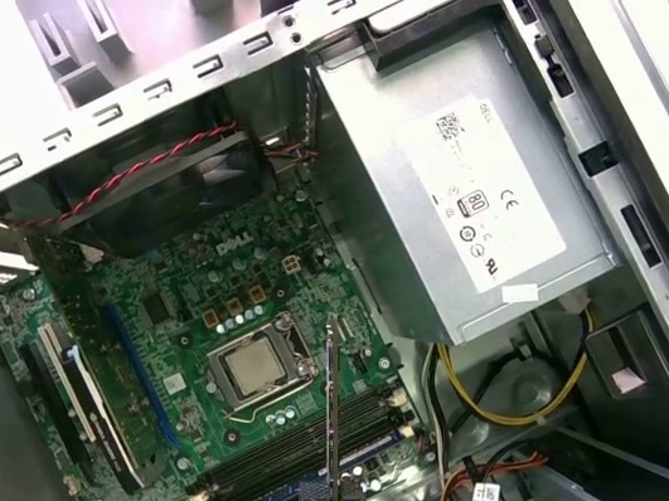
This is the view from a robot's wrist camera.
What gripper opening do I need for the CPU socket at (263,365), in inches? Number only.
2.6
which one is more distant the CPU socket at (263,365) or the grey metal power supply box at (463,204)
CPU socket
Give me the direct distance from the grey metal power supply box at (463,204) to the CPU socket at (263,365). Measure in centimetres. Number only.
18.3
